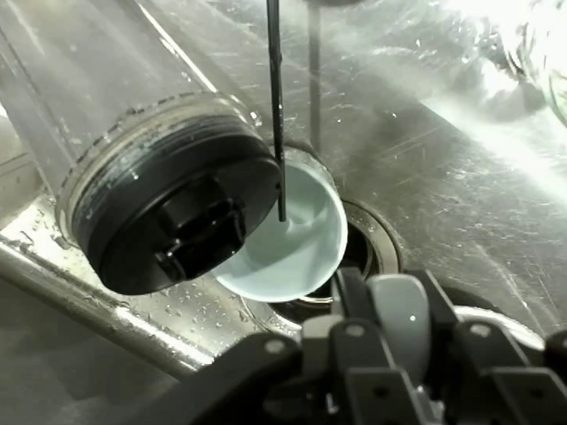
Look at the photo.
> Determine the physical width of the black lid at (165, 222).
(A) 0.045 meters (B) 0.090 meters
B
> What's the camera depth reading for the cup at (286, 261)?
(A) 0.745 meters (B) 0.371 meters
B
> how far away is the black lid at (165, 222) from the camera in this shot
(A) 0.451 meters (B) 0.223 meters
B
